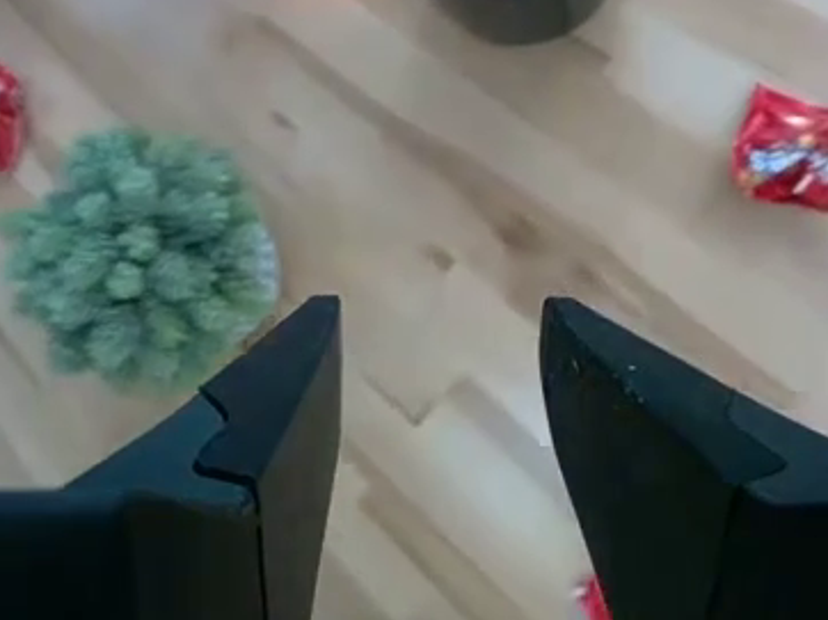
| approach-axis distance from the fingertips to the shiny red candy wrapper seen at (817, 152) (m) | 0.247 |
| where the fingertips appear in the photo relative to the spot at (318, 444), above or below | above |
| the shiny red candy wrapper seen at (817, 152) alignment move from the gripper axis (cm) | 19.4 right; 4.2 down |
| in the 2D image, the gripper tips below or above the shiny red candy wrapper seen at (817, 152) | below |
